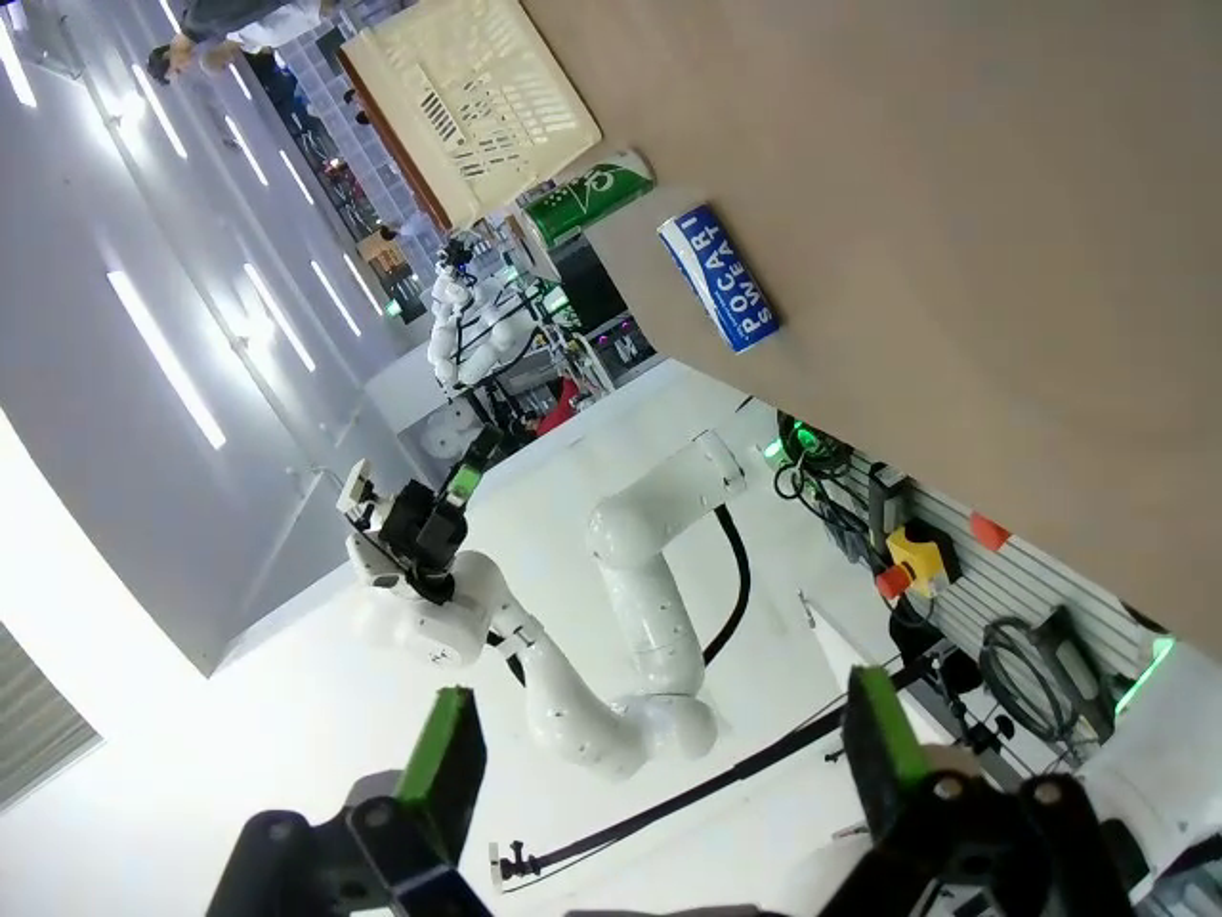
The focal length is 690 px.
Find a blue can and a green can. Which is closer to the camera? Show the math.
Blue can: pixel (701, 249), depth ~ 57.7 cm
Green can: pixel (569, 209), depth ~ 64.9 cm
Compare the depths: 57.7 < 64.9
Closer to the camera: blue can
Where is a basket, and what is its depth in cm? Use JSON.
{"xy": [461, 75], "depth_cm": 64.8}
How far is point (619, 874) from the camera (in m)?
2.448
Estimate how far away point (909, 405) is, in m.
0.457
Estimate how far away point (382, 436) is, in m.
5.404
